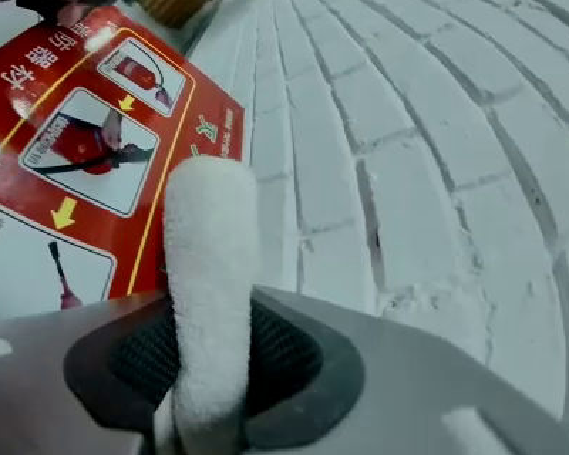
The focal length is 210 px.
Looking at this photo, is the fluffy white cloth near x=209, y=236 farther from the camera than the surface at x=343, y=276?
no
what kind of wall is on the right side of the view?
painted brick wall
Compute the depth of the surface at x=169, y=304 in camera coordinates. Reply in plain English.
The camera's distance to the surface at x=169, y=304 comes out to 8.0 cm.
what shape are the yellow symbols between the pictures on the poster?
arrows
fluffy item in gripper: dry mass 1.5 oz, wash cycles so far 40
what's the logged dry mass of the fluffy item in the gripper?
1.5 oz
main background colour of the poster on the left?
red
